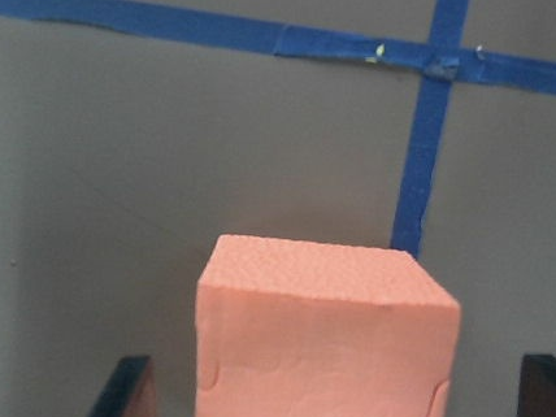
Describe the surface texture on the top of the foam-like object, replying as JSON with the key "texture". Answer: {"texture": "rough and finely pitted"}
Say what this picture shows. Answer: A salmon-orange block sits on a gray surface marked with crossing strips of blue tape, with dark gripper tips at the lower edges.
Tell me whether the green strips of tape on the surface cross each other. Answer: The strips of tape do cross, but they are blue, not green.
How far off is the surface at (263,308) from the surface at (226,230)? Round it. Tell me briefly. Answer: Somewhere around 0.06 m.
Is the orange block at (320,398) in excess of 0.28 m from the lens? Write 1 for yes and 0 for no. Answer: 0
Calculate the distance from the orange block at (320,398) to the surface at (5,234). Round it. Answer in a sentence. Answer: My estimate is 0.12 m.
